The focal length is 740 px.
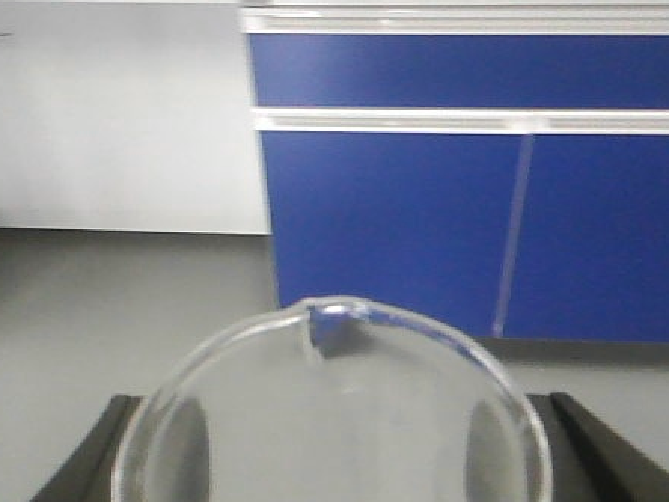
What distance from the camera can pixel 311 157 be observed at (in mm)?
1103

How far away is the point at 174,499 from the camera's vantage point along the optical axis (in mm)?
103

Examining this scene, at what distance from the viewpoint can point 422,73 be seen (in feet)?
3.292

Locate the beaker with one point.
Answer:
(333, 480)

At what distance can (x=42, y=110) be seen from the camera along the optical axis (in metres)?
1.483

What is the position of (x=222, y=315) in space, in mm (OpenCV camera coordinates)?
(-224, 130, 1491)

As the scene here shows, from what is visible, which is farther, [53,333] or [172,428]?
[53,333]

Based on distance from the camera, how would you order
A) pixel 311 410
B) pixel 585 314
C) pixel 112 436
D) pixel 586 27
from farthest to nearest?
pixel 585 314 → pixel 586 27 → pixel 311 410 → pixel 112 436

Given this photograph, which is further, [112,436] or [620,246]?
[620,246]

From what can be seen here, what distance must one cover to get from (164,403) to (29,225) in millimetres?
1706

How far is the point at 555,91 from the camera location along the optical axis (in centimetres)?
101.0

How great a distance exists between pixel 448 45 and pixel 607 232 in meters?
0.411

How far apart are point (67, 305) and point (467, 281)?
82.0 cm

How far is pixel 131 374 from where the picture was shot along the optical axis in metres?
1.380

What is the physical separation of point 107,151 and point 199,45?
0.324m

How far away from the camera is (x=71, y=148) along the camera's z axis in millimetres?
1536

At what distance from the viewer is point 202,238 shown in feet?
5.484

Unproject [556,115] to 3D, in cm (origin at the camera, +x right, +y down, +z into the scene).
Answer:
(30.7, -18.8, 103.3)
